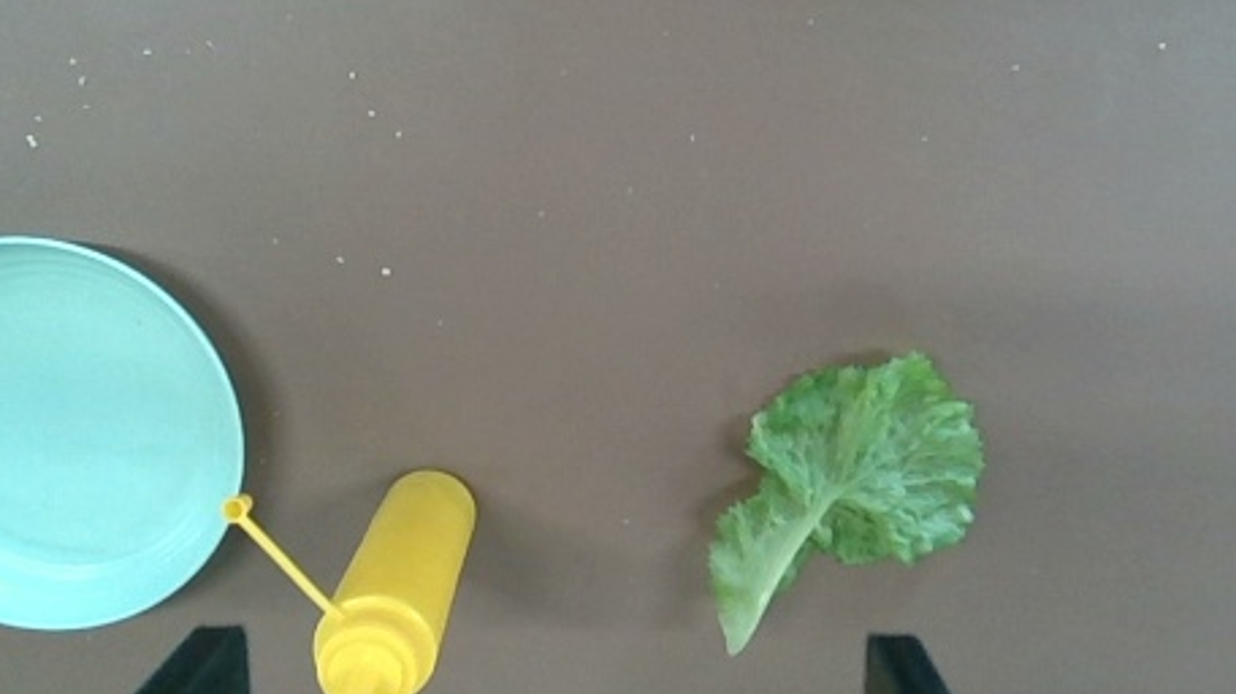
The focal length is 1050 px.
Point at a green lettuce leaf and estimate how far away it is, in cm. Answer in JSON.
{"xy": [852, 475], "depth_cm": 52.1}
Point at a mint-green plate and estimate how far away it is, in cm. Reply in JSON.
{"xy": [33, 426], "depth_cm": 52.1}
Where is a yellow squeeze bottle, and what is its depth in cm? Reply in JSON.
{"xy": [394, 592], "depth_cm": 40.9}
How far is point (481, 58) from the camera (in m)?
0.50
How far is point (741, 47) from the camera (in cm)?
50.0
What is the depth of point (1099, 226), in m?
0.52
